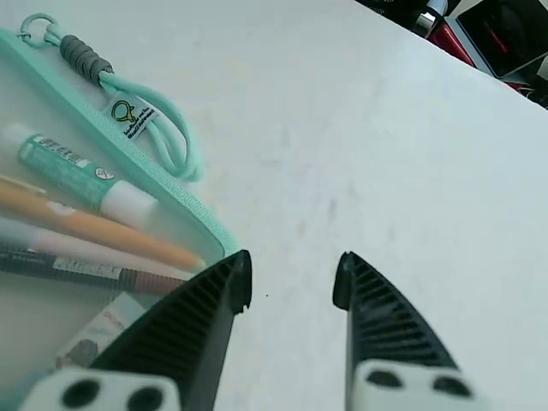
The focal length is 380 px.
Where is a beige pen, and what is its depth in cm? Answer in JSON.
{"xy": [31, 205], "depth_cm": 20.2}
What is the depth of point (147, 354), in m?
0.09
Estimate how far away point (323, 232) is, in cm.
26.3
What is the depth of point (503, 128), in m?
0.40
